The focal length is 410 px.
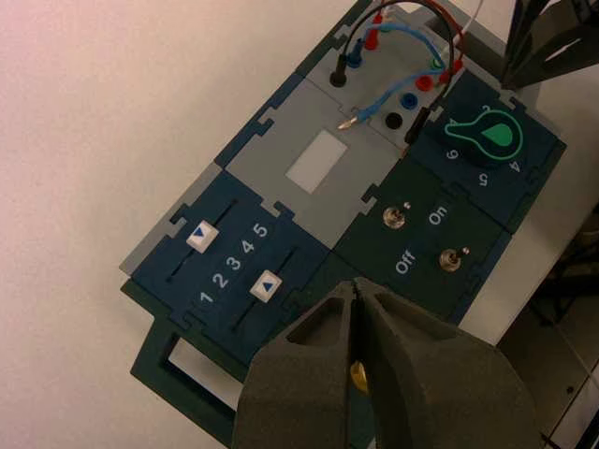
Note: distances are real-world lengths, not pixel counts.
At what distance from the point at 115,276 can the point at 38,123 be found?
0.16 metres

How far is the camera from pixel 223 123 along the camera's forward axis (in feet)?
1.33

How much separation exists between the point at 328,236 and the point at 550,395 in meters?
0.39

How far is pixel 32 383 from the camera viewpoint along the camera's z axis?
34.8 centimetres

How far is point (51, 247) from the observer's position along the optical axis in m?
0.37

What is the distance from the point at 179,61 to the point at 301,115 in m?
0.17

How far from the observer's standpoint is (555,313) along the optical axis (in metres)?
0.56

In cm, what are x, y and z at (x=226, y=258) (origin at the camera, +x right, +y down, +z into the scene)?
(-5.1, 2.4, 29.1)

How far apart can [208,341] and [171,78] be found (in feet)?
0.88

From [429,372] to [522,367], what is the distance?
22.24 inches

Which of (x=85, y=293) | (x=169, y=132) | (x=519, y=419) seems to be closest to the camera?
(x=519, y=419)

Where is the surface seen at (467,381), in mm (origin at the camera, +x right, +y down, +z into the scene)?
(30, 28, 71)

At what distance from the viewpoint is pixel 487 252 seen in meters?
0.31

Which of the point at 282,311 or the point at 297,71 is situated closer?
the point at 282,311

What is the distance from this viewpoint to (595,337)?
48.4 cm

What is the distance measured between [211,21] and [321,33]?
11.4cm

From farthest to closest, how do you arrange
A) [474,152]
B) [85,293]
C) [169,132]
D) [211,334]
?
[169,132] → [85,293] → [474,152] → [211,334]

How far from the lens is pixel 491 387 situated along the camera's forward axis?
6.9cm

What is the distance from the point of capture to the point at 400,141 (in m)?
0.32

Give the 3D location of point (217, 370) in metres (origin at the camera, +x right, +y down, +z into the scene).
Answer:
(-0.069, 0.126, 0.352)

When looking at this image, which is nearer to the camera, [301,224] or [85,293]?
[301,224]

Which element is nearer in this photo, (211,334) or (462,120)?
(211,334)

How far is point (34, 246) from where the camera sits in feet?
1.21
